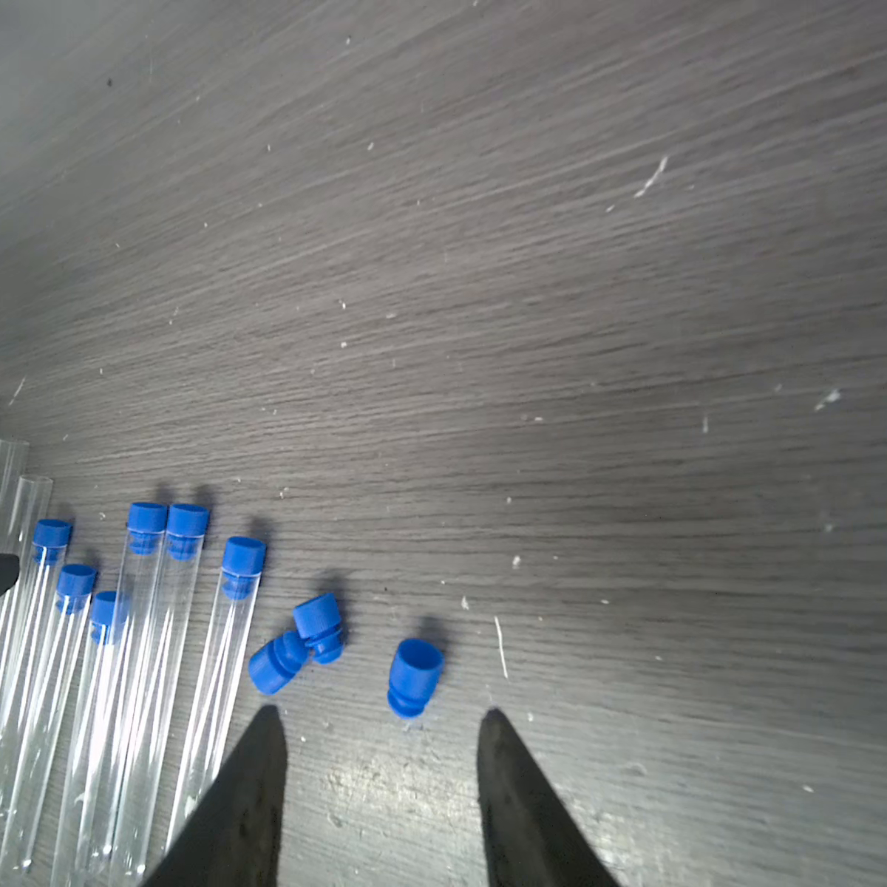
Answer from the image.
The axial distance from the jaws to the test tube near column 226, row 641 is 9 cm.
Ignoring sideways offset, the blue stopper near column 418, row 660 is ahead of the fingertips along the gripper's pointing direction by 5 cm.
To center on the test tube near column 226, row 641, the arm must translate left.
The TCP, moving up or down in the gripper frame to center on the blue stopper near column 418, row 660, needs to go 4 cm down.
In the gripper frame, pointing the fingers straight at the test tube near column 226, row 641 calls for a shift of 7 cm left and 8 cm down.
